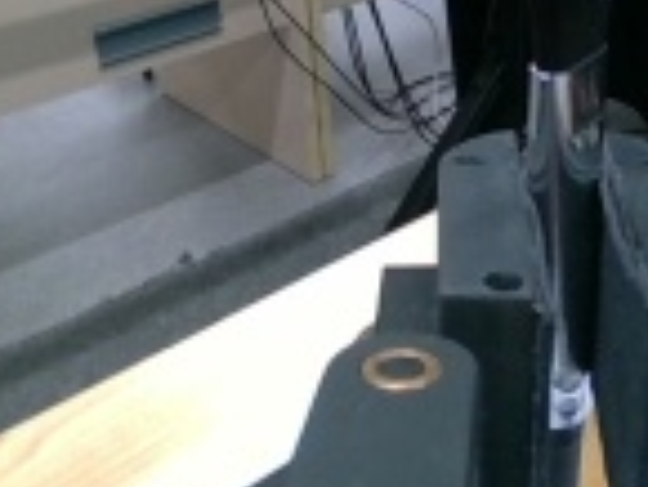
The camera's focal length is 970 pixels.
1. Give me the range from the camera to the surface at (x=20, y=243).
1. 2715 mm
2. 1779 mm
2. 1779 mm
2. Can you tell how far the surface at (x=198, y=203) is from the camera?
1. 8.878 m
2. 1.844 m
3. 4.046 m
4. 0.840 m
2. 1.844 m
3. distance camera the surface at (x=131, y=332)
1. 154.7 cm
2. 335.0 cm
1. 154.7 cm
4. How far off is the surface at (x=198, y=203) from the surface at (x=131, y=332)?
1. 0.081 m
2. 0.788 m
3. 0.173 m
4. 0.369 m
4. 0.369 m
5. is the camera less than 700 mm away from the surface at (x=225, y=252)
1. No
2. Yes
1. No
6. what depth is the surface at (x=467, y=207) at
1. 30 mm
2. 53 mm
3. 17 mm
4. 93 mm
4. 93 mm
